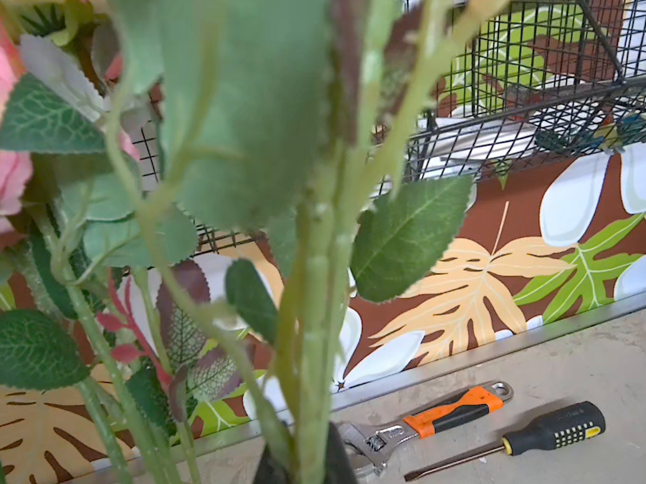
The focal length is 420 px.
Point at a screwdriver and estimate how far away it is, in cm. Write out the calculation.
Pixel: (573, 423)
Opposite edges: (404, 477), (602, 414)
Apparent span = √((602 − 404)² + (477 − 414)²) = 208 px
Physical span ≈ 19.0 cm
Depth = focal length × physical span ÷ apparent span = 420 × 19.0 ÷ 208 = 38.4 cm
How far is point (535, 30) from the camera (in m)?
0.388
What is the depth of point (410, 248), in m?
0.134
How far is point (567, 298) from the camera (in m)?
0.545
